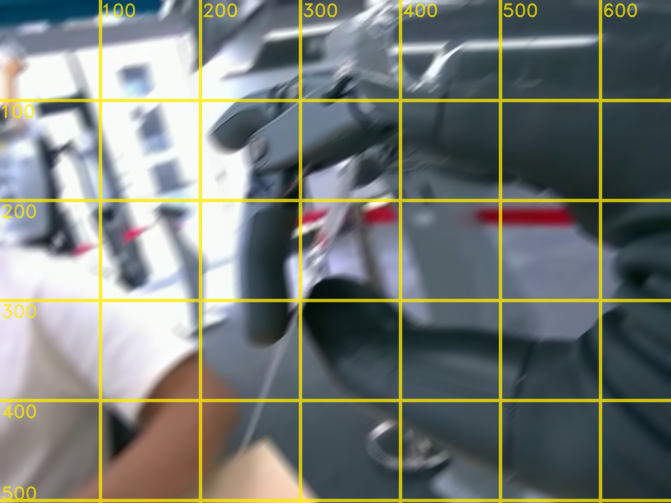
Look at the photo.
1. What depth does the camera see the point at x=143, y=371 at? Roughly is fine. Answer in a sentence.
The point at x=143, y=371 is at a depth of 22 inches.
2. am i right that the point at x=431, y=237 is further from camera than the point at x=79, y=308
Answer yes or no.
Yes.
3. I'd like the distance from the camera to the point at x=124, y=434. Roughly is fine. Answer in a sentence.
Measured from the camera, the point at x=124, y=434 is 29 inches away.
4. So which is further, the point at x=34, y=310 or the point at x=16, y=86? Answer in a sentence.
Between the point at x=34, y=310 and the point at x=16, y=86, the one lying at greater depth is the point at x=16, y=86.
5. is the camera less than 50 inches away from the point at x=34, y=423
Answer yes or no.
Yes.
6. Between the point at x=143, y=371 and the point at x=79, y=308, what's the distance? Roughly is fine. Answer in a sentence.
distance from the point at x=143, y=371 to the point at x=79, y=308 is roughly 5 inches
